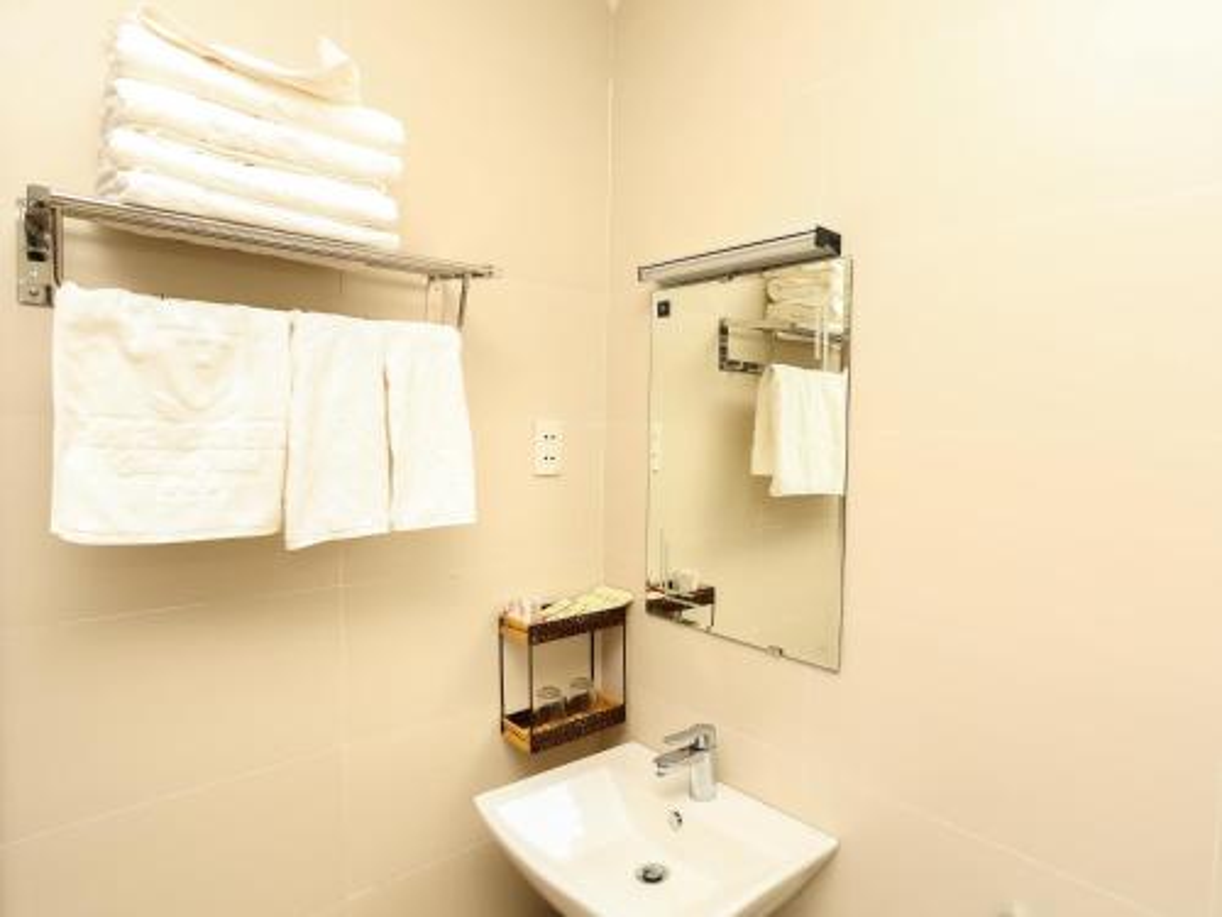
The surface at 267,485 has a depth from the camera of 1.02 m.
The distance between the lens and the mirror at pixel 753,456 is 1.29 m.
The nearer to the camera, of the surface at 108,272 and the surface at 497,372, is the surface at 108,272.
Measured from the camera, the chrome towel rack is 0.95 m away.
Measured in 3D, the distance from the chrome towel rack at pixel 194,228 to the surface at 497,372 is 0.54 m.
